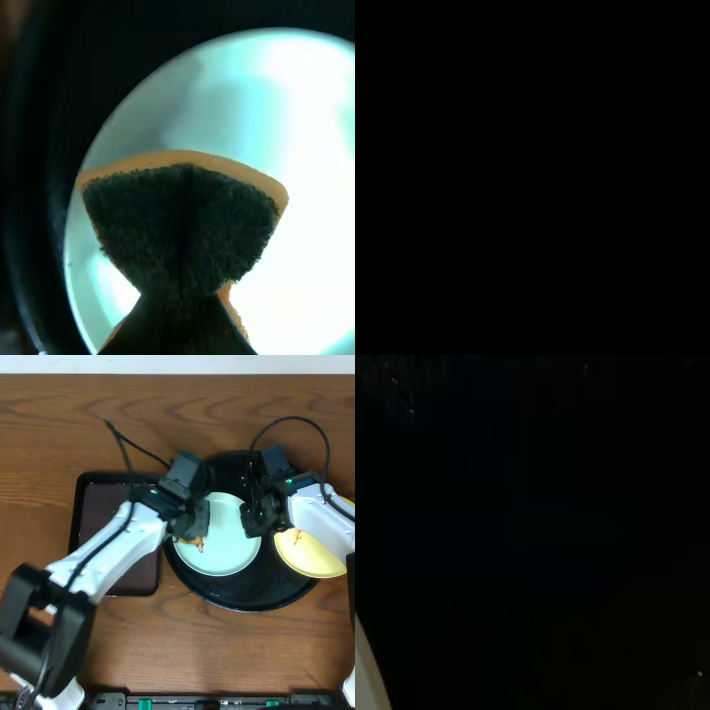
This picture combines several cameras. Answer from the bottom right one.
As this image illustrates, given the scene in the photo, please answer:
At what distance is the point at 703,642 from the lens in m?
0.101

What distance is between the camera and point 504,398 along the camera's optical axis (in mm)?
91

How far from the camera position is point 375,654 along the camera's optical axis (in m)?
0.092

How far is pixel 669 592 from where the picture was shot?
9.9cm

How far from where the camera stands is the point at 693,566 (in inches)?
3.90

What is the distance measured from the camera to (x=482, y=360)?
0.090 metres

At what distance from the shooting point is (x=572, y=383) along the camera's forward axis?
92 millimetres

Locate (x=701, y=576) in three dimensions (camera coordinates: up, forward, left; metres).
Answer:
(-0.007, 0.100, -0.023)

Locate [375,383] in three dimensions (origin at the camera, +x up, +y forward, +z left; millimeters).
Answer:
(21, 88, 22)

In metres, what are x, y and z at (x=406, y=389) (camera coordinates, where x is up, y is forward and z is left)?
(0.020, 0.089, 0.018)

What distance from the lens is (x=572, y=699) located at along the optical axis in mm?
100

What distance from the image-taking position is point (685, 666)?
102 millimetres
